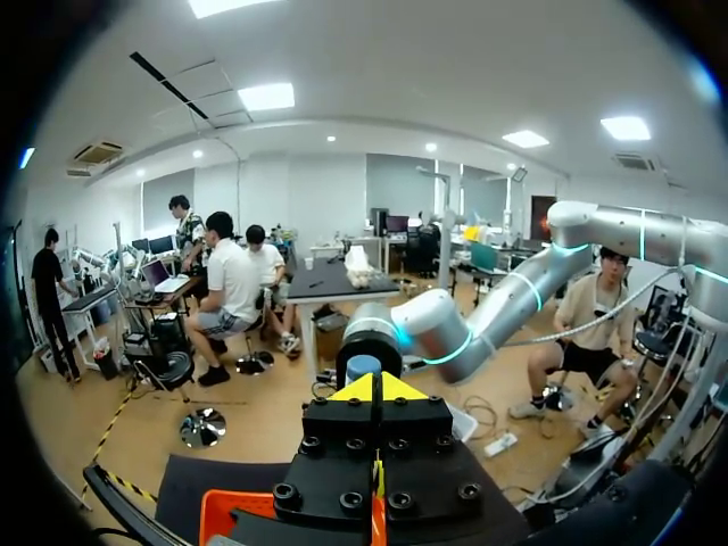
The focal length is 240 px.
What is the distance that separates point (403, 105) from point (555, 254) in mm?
2922

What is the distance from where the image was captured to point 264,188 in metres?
4.15

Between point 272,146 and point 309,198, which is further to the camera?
point 309,198

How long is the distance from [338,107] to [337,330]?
2671 millimetres

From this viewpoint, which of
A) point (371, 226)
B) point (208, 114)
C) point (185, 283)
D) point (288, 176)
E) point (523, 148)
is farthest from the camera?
point (371, 226)

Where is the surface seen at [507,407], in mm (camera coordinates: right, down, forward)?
(941, 878, 1365)

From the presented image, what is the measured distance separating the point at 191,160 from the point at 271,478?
16.541ft

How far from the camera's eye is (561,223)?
0.39 m

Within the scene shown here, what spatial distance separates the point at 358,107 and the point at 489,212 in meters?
4.66

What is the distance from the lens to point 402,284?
413.6 cm

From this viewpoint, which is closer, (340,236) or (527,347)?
(527,347)

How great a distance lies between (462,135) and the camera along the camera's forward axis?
3248mm

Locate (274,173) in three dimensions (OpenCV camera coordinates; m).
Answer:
(-1.985, -2.188, 4.116)

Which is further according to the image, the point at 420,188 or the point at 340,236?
the point at 420,188

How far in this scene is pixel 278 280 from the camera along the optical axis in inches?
92.11

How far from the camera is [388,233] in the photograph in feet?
15.93

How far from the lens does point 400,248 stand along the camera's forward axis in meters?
4.54

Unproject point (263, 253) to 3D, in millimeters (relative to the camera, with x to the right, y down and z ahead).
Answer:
(-1151, -320, 2284)

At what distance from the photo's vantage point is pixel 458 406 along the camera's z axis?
4.748 ft

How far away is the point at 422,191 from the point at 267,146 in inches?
137.18

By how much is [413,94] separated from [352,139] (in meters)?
1.71

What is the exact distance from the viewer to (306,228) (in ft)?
15.23

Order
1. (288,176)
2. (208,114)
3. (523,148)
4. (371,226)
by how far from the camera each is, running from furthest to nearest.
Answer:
(371,226) > (288,176) > (523,148) > (208,114)
